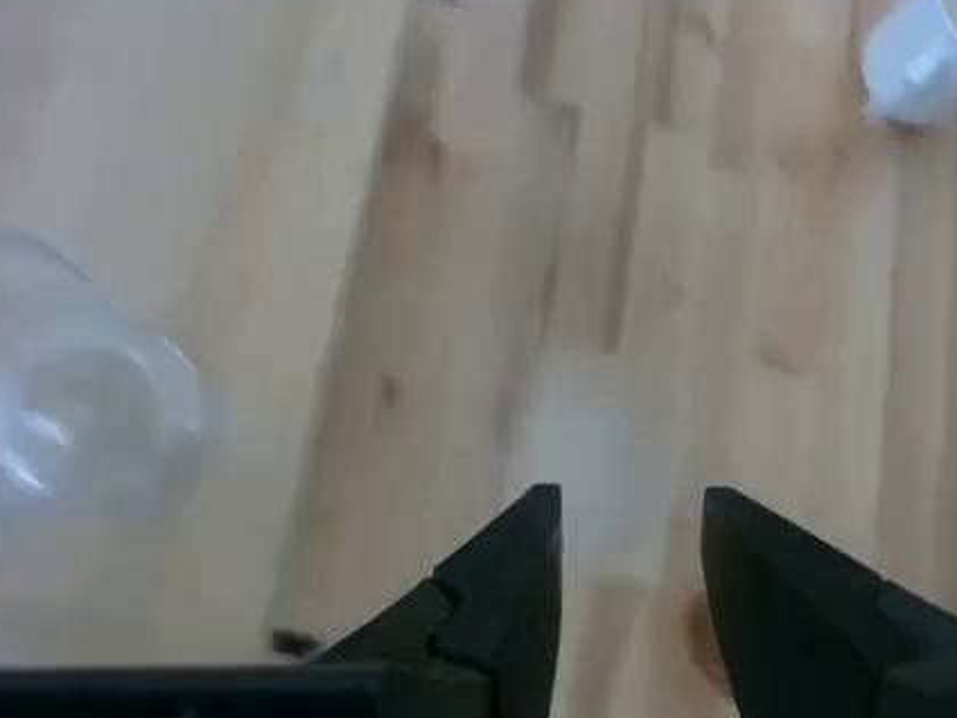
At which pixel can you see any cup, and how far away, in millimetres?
(55, 405), 243 millimeters
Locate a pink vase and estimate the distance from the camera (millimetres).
No pink vase in view
